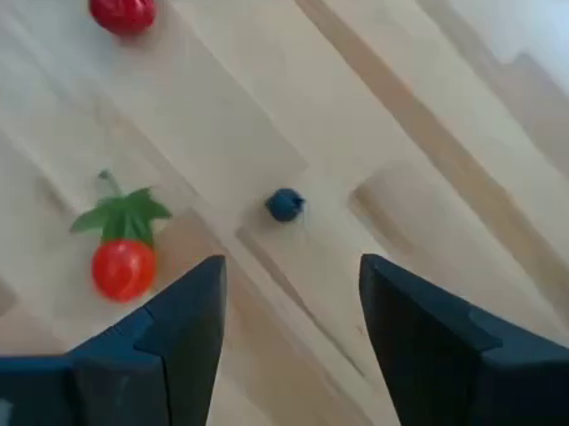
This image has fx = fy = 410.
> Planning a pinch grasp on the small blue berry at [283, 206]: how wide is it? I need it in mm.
That'd be about 15 millimetres.
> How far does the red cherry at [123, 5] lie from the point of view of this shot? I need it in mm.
159 millimetres from the camera.
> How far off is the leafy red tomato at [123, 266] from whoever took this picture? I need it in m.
About 0.158 metres from the camera.
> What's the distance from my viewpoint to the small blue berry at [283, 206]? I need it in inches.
About 7.0 inches.
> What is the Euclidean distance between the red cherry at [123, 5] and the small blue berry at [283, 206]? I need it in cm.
Close to 10.4 centimetres.
